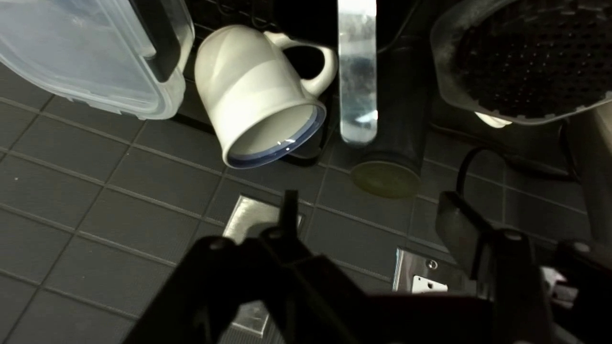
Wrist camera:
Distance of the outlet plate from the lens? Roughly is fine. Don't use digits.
thirty-four centimetres
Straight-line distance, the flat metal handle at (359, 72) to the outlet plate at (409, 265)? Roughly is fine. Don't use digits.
twenty-four centimetres
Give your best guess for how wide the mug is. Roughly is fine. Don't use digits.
eleven centimetres
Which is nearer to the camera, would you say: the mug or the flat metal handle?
the flat metal handle
